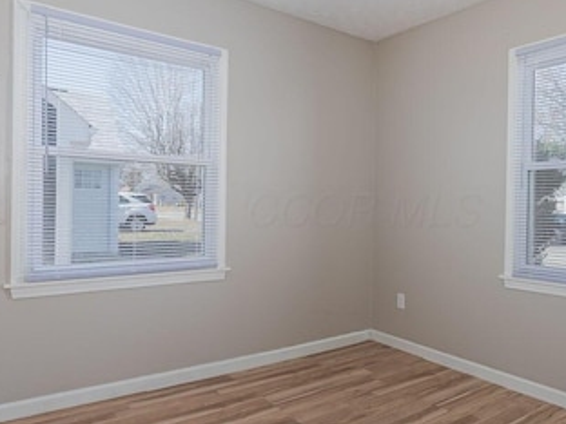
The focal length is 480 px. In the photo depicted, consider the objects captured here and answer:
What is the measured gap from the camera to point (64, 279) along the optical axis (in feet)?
10.2

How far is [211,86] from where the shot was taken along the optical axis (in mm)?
3603

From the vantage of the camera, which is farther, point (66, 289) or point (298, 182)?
point (298, 182)

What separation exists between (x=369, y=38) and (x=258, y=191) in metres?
1.75

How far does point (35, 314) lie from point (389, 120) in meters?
2.94

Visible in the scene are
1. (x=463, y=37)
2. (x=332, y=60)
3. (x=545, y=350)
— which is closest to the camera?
(x=545, y=350)

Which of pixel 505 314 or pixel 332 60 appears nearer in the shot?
pixel 505 314

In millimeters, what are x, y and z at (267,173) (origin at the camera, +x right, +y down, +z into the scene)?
(-89, -306, 3815)

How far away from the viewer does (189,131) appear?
139 inches

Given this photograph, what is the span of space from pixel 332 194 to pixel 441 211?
0.95 m

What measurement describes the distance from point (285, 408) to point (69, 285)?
1489 mm

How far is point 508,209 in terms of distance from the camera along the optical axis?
3116 mm

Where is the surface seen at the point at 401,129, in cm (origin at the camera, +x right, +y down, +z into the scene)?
(104, -71, 402)

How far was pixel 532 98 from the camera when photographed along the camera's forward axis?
119 inches

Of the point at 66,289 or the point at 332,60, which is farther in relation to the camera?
the point at 332,60

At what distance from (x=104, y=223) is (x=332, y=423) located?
1872mm

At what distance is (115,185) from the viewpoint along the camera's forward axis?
330cm

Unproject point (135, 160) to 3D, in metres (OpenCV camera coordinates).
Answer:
(-0.92, -0.34, 3.33)

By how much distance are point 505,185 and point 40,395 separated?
10.4 ft

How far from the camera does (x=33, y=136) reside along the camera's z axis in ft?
9.99

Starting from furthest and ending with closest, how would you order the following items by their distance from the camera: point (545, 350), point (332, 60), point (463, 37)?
point (332, 60), point (463, 37), point (545, 350)

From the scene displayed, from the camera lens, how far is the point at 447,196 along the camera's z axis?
142 inches

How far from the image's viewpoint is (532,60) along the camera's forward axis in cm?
299
